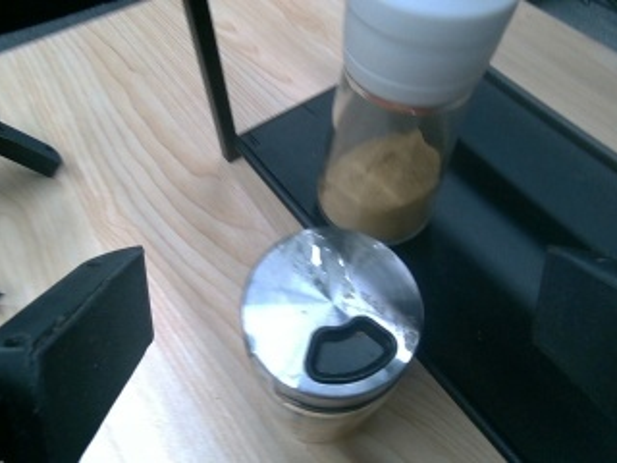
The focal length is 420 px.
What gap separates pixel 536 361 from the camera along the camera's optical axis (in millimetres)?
221

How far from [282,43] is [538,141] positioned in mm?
224

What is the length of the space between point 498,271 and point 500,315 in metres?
0.028

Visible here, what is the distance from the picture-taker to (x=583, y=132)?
310 millimetres

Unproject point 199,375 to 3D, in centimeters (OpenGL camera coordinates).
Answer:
(-5.5, -7.2, -21.0)

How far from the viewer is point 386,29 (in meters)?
0.148

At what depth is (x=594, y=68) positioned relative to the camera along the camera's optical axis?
0.360 meters

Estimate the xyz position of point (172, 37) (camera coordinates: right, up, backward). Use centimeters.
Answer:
(-12.2, 17.4, -37.3)

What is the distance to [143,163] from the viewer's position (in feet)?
0.943

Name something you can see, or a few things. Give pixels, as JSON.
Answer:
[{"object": "jar", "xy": [332, 328]}]

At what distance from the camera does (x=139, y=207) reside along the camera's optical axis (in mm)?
266

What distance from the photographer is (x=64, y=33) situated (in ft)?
1.223

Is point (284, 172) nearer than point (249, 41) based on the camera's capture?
Yes

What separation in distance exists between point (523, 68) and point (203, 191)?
0.287 metres

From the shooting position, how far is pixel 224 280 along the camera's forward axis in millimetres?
240

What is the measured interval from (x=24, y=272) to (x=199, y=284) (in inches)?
4.10

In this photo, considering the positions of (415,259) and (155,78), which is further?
(155,78)

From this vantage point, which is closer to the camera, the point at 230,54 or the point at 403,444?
the point at 403,444
